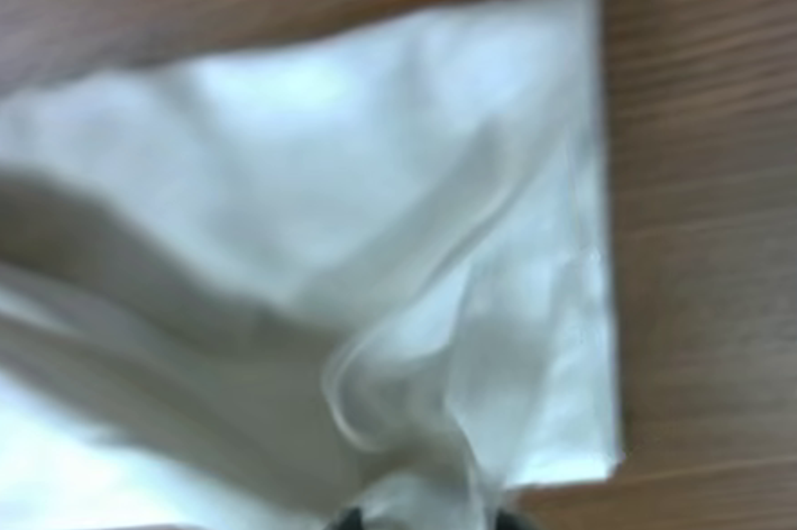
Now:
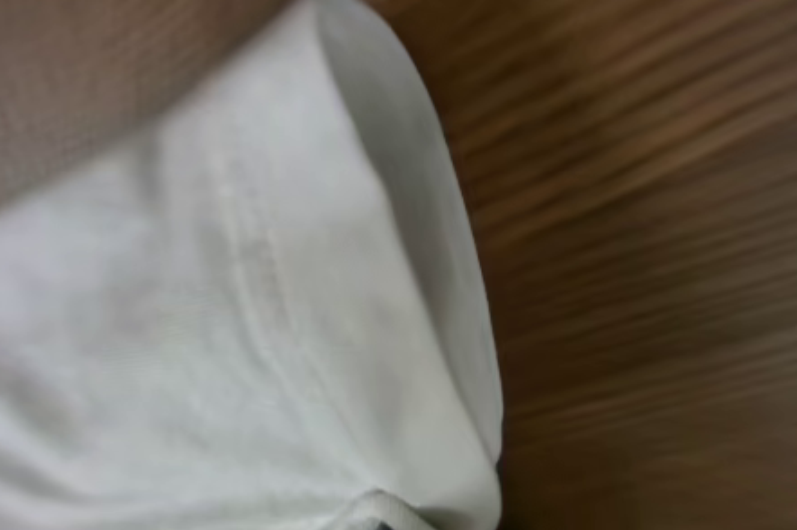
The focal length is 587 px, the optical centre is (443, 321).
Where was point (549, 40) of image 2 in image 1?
out of view
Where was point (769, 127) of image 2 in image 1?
out of view
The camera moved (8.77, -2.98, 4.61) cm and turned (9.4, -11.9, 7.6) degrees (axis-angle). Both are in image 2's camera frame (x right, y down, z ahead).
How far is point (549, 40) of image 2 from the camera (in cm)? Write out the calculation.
In image 1: out of view, so can't triangulate
Depth ≈ 8.3 cm
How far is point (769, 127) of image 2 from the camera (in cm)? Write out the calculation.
In image 1: out of view, so can't triangulate
Depth ≈ 8.2 cm
